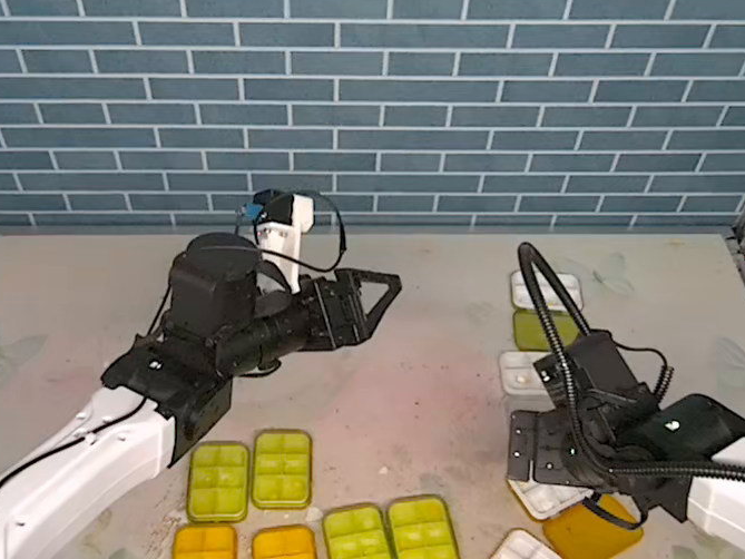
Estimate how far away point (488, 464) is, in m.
0.99
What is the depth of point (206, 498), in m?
0.95
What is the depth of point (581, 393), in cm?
64.0
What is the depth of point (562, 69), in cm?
105.8
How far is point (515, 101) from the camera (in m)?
1.09
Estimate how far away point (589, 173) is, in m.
1.19
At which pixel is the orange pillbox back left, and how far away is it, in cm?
(204, 558), 90.2 cm
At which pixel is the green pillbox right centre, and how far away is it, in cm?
(422, 529), 92.0 cm
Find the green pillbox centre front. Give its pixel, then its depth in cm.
(363, 556), 89.8 cm
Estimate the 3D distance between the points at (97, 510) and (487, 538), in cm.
52.7
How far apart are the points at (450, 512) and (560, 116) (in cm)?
55.7
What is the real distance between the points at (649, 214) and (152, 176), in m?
0.76
